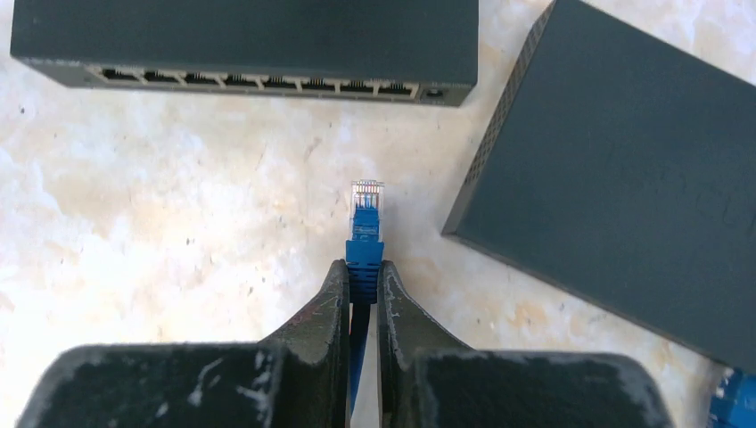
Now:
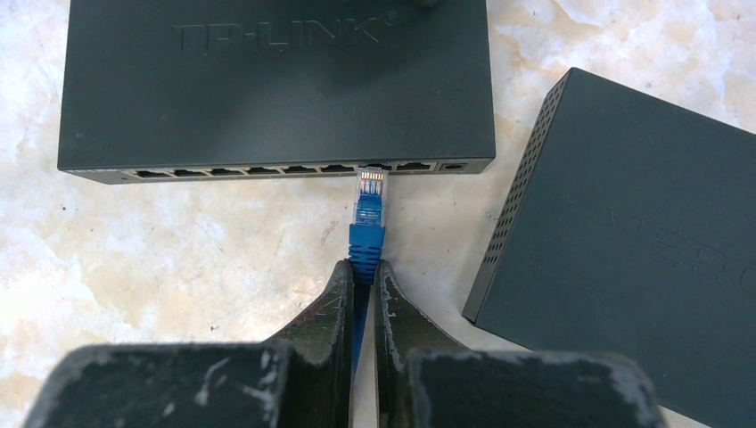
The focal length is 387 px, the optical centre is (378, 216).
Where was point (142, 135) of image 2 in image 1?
[116, 26]
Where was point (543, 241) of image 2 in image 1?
[524, 157]
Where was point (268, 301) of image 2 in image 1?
[248, 216]
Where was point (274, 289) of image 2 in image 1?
[254, 204]
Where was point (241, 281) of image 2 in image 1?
[219, 194]
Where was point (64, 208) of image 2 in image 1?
[23, 110]
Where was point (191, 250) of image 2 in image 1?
[166, 161]
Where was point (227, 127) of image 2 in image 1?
[211, 25]
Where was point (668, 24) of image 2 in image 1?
out of view
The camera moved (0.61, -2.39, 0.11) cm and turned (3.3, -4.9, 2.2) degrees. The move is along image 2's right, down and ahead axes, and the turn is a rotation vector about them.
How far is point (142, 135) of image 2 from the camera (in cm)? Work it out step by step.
Same point in image 1: (116, 26)
Lens distortion: small
With the camera's turn undone = (116, 26) rotated by (-3.3, 4.9, -2.2) degrees = (161, 70)
Shift in y = 70 - 135 = -65 px
Pixels from centre = 70 - 216 = -146 px
Depth = (focal length × move down - pixels from centre × move ahead) / shift = (387 × (-2.39) - (-146) × 0.11) / (-65) = (-924.93 - (-16.06)) / (-65) = -908.87 / (-65) = 14.0 cm
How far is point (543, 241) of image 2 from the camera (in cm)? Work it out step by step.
Same point in image 1: (524, 157)
Lens distortion: small
With the camera's turn undone = (524, 157) rotated by (-3.3, 4.9, -2.2) degrees = (560, 172)
Shift in y = 172 - 241 = -69 px
Pixels from centre = 172 - 216 = -44 px
Depth = (focal length × move down - pixels from centre × move ahead) / shift = (387 × (-2.39) - (-44) × 0.11) / (-69) = (-924.93 - (-4.84)) / (-69) = -920.09 / (-69) = 13.3 cm
